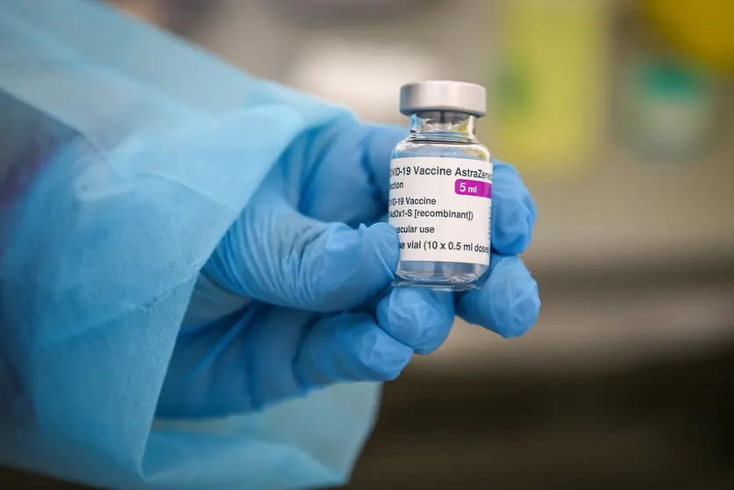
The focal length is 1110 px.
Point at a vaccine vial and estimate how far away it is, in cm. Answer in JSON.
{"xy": [441, 188], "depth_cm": 24.7}
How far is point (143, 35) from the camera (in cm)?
32.8
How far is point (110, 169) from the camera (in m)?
0.272
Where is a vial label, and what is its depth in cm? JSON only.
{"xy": [441, 208], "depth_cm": 24.7}
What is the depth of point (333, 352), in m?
0.272
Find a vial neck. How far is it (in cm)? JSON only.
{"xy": [443, 126], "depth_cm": 26.3}
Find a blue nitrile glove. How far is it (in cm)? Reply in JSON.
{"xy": [329, 283], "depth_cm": 25.5}
